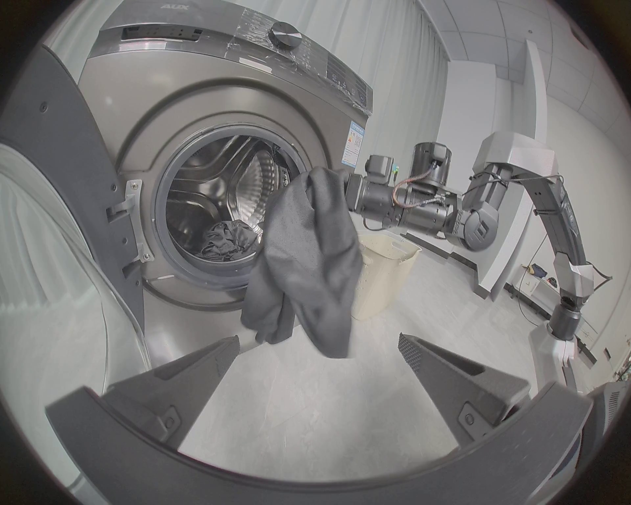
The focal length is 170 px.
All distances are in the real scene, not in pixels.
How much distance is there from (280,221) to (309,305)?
0.355 ft

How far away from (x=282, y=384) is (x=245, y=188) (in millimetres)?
659

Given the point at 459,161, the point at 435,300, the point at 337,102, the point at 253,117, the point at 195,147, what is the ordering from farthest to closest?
the point at 459,161
the point at 435,300
the point at 337,102
the point at 253,117
the point at 195,147

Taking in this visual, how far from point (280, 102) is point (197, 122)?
5.77 inches

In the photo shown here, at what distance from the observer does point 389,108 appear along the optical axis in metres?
1.013

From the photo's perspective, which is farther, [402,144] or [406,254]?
[402,144]

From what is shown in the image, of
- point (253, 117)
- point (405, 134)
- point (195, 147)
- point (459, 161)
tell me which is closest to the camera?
point (195, 147)

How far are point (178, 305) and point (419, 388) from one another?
0.808 meters

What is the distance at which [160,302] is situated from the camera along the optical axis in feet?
0.801

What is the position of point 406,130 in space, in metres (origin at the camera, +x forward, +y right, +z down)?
(1.252, 0.836, -1.124)

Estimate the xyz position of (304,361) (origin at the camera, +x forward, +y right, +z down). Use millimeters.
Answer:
(532, -39, 383)

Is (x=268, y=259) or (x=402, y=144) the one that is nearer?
(x=268, y=259)

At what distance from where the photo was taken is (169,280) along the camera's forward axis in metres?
0.252

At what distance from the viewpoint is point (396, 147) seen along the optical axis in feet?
4.236

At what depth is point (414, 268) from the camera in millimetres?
1447

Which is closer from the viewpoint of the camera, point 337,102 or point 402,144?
point 337,102

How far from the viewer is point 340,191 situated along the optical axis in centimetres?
21.0

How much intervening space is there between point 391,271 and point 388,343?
32.6 centimetres

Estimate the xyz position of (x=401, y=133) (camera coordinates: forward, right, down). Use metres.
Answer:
(1.236, 0.765, -1.055)

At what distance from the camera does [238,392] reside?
38.2 centimetres

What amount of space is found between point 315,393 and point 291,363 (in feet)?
0.415

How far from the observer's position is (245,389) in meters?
0.397

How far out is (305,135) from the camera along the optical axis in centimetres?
30.9
